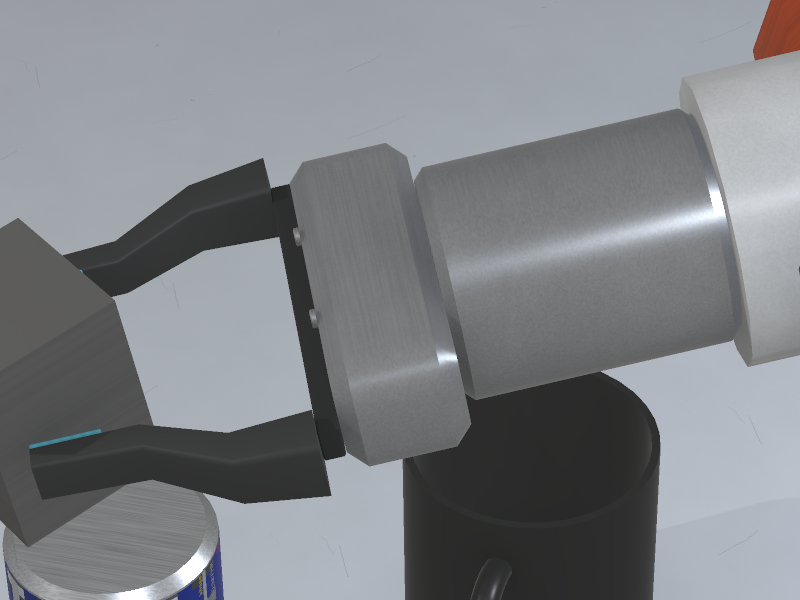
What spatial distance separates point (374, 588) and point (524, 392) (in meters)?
0.109

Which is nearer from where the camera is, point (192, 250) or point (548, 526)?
point (192, 250)

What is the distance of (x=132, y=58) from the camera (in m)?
1.486

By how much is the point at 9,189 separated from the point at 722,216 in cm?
65.2

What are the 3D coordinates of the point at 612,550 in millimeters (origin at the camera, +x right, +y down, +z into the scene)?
(74, 87, 1090)

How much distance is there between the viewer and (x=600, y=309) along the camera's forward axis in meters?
0.809

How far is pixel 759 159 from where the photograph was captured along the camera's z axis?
31.52 inches

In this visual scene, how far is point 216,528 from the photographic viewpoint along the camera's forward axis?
107.4 centimetres

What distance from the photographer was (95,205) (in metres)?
1.396

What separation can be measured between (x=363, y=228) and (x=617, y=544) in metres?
0.291

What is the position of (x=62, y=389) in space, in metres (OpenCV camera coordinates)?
(-0.088, 0.023, 0.813)

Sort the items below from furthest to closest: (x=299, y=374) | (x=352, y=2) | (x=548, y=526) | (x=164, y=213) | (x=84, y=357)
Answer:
(x=352, y=2)
(x=299, y=374)
(x=548, y=526)
(x=164, y=213)
(x=84, y=357)

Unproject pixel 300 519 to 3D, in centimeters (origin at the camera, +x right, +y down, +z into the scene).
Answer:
(-3.9, 8.6, 123.3)

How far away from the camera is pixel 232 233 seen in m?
0.873

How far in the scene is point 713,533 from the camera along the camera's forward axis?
122.4 centimetres

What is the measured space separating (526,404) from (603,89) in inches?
13.42

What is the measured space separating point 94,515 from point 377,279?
289 millimetres

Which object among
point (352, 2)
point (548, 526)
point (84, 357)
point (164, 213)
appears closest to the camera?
point (84, 357)

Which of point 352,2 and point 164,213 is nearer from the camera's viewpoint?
point 164,213

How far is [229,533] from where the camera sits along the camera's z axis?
1.228 meters

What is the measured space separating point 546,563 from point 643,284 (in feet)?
0.952

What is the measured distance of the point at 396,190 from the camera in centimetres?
84.1

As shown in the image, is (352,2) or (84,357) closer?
(84,357)
